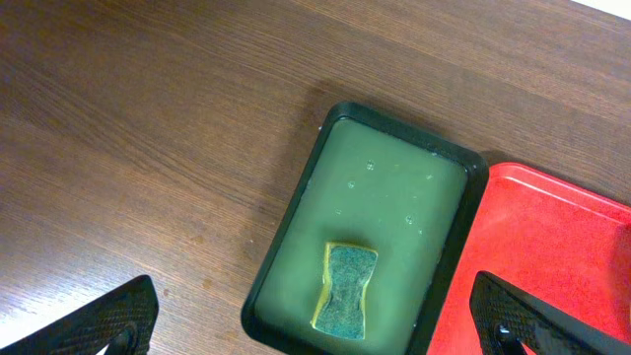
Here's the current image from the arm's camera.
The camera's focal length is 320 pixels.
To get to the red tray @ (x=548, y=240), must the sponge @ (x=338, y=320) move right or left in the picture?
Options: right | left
right

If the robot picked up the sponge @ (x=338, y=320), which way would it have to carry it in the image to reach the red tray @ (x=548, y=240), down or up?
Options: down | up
up

